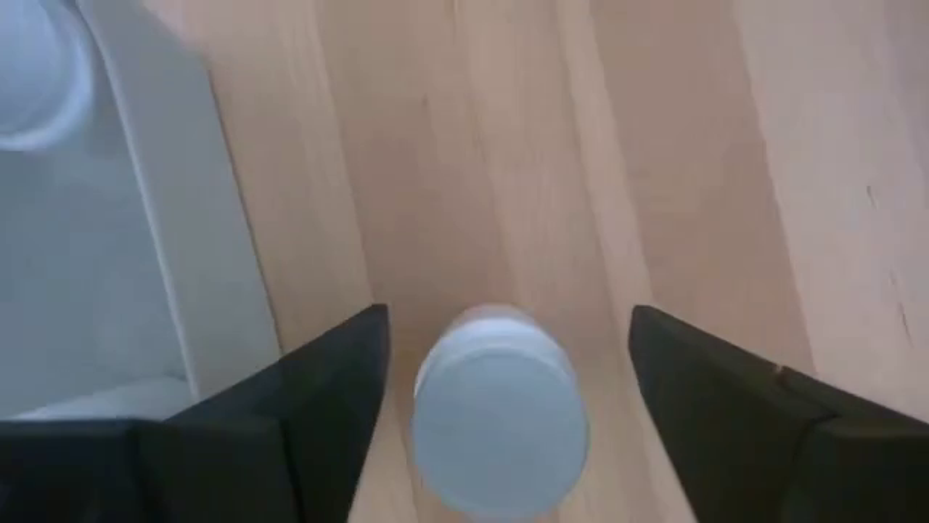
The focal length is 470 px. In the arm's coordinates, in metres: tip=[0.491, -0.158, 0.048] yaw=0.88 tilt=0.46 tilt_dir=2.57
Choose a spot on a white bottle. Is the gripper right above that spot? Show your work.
White bottle: at (498, 414)
Spot straight below the gripper: (509, 340)
Offset right in the image: about -0.003 m
Offset up in the image: about -0.014 m
Image right, in the arm's axes = (cos(yaw), sin(yaw)) = (cos(0.88), sin(0.88)) = (0.637, 0.771)
Image up, in the arm's axes = (-sin(yaw), cos(yaw)) = (-0.771, 0.637)
Move = offset right * image right + offset up * image up = -0.003 * (0.637, 0.771) + (-0.014) * (-0.771, 0.637) = (0.009, -0.011) m
Goal = tip + move = (0.491, -0.158) + (0.009, -0.011) = (0.500, -0.169) m
Length of the move = sqrt(0.009^2 + (-0.011)^2) = 0.014 m
Lined up (within 0.02 m)? 0.014 < 0.02, so yes
